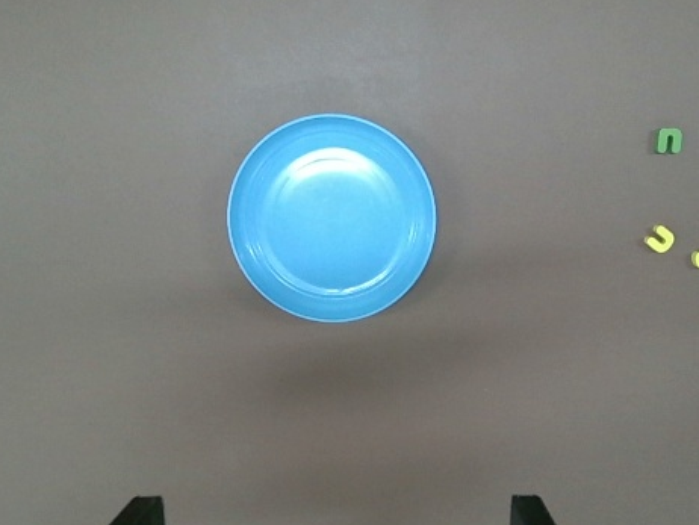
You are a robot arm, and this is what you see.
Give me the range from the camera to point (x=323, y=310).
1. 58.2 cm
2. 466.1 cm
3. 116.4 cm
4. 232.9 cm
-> 1
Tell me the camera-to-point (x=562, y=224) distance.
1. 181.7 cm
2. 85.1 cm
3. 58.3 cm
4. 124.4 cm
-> 3
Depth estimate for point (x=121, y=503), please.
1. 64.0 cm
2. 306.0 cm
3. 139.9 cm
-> 1
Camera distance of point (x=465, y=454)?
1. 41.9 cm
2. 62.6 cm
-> 2
